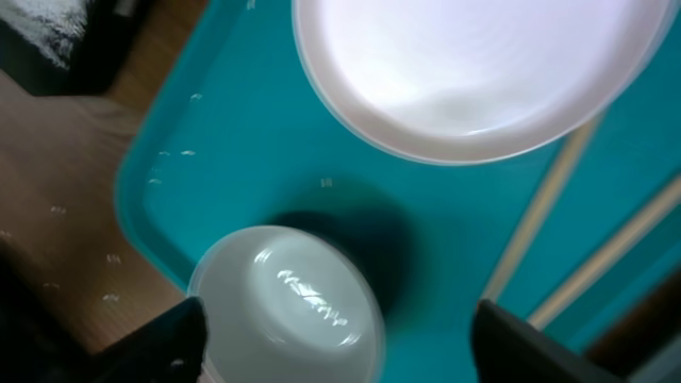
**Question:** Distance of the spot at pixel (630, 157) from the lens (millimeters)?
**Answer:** 183 mm

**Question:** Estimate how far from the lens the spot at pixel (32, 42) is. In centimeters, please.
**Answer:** 29.0 cm

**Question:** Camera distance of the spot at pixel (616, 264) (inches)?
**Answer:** 7.4 in

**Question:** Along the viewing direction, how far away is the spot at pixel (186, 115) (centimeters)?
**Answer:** 25.6 cm

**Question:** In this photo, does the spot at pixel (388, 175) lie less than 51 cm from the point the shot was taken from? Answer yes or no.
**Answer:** yes

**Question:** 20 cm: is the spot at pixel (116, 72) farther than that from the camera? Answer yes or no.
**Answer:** yes

